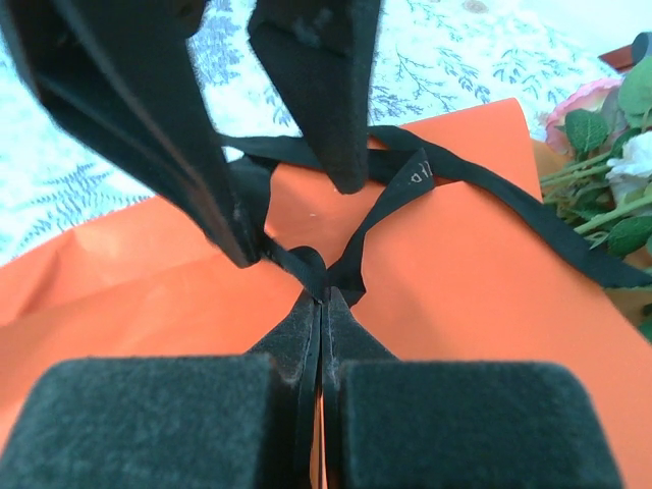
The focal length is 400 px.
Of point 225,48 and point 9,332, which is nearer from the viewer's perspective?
point 9,332

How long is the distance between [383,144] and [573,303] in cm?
14.4

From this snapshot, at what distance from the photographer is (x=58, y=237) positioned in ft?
0.760

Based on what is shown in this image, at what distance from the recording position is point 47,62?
3.90 inches

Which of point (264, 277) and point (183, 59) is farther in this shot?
point (264, 277)

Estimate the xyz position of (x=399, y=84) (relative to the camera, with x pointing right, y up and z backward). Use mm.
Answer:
(73, 162, -406)

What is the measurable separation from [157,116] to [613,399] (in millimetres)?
224

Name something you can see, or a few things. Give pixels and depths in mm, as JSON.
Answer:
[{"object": "ribbon", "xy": [416, 174], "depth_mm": 226}]

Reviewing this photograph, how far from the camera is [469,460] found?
29 millimetres

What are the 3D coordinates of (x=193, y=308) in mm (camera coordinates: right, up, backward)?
(-69, -34, -205)

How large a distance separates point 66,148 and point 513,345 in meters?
0.367

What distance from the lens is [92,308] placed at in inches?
7.99

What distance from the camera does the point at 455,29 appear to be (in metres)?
0.475

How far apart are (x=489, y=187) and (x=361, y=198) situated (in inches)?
3.02

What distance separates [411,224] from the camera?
23.5 centimetres

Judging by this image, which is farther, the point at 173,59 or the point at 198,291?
the point at 198,291

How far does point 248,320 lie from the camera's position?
0.664 ft

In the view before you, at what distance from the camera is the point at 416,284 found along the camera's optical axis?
0.218 metres
